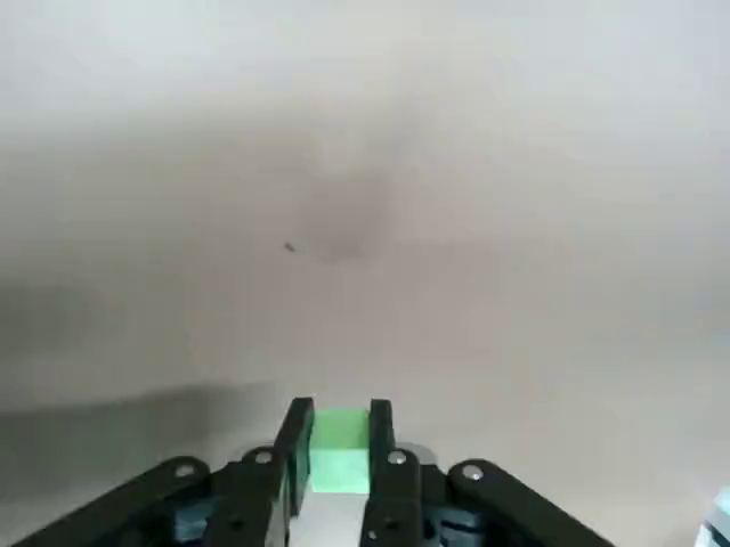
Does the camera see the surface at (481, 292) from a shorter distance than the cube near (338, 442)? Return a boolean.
False
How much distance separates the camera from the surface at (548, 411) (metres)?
Roughly 0.250 metres.
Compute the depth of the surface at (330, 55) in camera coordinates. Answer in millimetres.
166 millimetres or so.
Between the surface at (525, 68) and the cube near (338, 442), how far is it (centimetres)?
Looks like 16.4 centimetres.
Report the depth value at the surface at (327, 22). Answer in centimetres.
The camera is 16.2 centimetres from the surface at (327, 22).
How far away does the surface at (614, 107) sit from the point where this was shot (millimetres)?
Around 197 millimetres.
